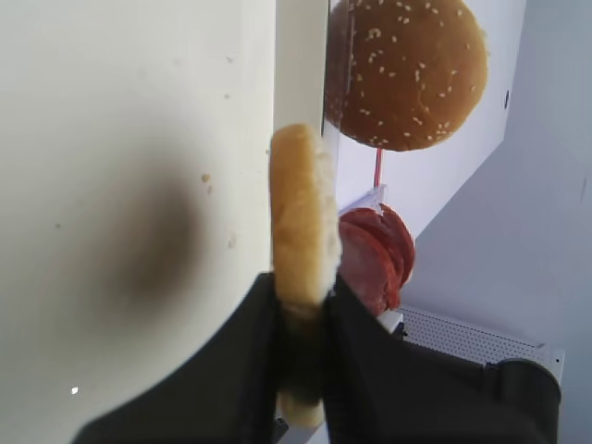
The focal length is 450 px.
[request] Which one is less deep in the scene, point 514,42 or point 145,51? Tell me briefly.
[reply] For point 514,42 versus point 145,51, closer to the camera is point 145,51.
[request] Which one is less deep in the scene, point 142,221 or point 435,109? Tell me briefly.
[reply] For point 142,221 versus point 435,109, closer to the camera is point 142,221.
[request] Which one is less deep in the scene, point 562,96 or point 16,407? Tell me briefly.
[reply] For point 562,96 versus point 16,407, closer to the camera is point 16,407.
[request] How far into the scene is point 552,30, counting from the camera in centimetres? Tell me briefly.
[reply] The distance between the lens and point 552,30 is 138.3 centimeters.
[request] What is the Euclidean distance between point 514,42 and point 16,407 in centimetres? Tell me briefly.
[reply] Point 16,407 lies at a distance from point 514,42 of about 147.4 centimeters.
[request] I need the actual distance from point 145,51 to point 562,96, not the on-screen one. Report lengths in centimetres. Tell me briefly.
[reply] The straight-line distance between point 145,51 and point 562,96 is 157.1 centimeters.
